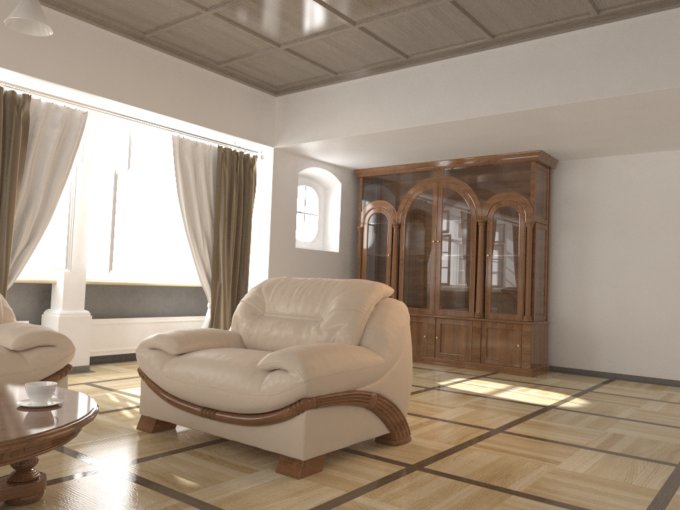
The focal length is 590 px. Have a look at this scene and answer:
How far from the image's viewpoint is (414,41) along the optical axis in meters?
4.90

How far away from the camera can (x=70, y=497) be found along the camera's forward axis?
2.30 metres

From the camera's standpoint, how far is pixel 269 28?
15.6 ft

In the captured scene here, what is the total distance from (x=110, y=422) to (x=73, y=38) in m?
2.98

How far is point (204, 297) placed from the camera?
6749 mm

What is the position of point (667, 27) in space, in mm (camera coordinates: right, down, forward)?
(2273, -1581, 4093)

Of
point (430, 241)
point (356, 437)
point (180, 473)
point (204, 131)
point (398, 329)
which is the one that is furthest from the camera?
point (430, 241)

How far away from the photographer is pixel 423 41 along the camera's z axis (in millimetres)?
4893

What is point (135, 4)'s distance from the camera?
4.42 m

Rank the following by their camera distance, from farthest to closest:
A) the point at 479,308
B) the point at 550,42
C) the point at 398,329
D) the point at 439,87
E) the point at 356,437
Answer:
the point at 479,308, the point at 439,87, the point at 550,42, the point at 398,329, the point at 356,437

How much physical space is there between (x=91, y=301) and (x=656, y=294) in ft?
18.1

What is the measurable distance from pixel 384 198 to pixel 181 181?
8.49 feet

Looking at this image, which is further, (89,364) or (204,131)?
(204,131)

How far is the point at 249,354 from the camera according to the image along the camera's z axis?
10.1 feet

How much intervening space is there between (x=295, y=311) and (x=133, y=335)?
3072 millimetres

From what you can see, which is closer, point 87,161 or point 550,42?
point 550,42

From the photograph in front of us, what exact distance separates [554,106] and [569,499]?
309 centimetres

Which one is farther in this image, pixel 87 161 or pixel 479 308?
pixel 479 308

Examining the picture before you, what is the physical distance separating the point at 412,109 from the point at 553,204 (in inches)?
86.5

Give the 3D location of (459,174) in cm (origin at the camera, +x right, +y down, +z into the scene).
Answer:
(133, -89, 658)

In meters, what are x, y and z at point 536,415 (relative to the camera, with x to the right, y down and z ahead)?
(1.37, 1.12, 4.12)

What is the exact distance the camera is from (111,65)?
4842 millimetres

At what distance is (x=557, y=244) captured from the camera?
6430 millimetres
